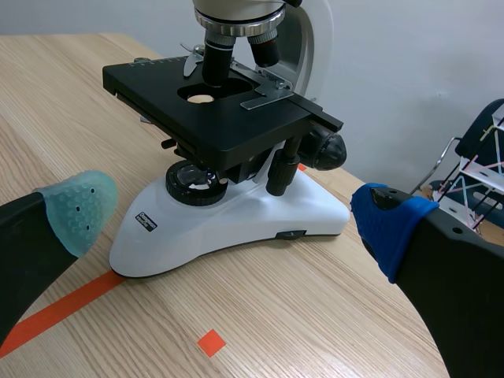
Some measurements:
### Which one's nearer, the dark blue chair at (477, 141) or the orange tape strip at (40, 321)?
the orange tape strip

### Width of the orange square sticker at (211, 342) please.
0.7 inches

